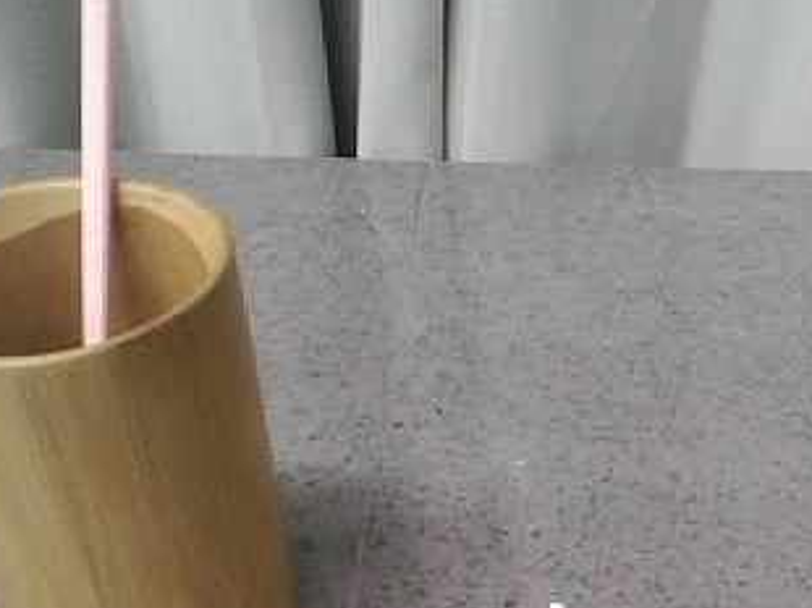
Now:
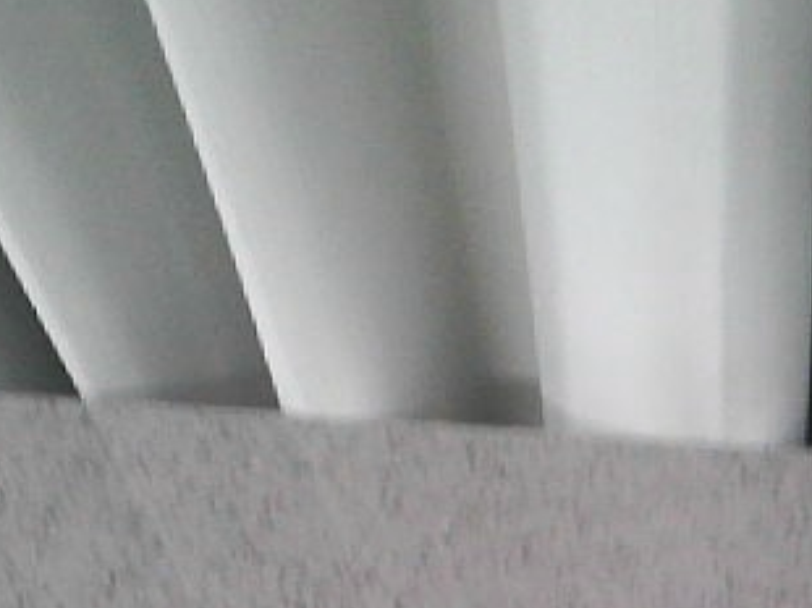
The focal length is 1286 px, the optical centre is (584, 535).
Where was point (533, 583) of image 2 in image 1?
hidden
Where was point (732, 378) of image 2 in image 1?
[270, 94]
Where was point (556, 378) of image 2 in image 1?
[152, 125]
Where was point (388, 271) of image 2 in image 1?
[16, 25]
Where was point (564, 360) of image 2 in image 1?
[155, 105]
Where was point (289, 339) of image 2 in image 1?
out of view
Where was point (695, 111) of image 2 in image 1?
out of view
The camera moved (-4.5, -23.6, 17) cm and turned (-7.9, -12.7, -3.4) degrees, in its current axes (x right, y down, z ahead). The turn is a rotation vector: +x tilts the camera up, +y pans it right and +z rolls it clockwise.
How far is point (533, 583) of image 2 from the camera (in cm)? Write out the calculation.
Match in image 1: hidden, so can't triangulate
Estimated depth ≈ 39.7 cm
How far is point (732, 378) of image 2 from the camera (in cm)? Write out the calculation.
Match in image 1: (270, 94)
Lens distortion: small
Corrected for the turn = (270, 94) rotated by (7.9, 12.7, 3.4) degrees = (584, -111)
Parallax in y = -111 - 378 = -489 px
Pixels from centre = -111 - 535 = -646 px
Depth = (focal length × move down - pixels from centre × move ahead) / parallax = (1286 × (-23.6) - (-646) × 17) / (-489) = (-30349.6 - (-10982)) / (-489) = -19367.6 / (-489) = 39.6 cm
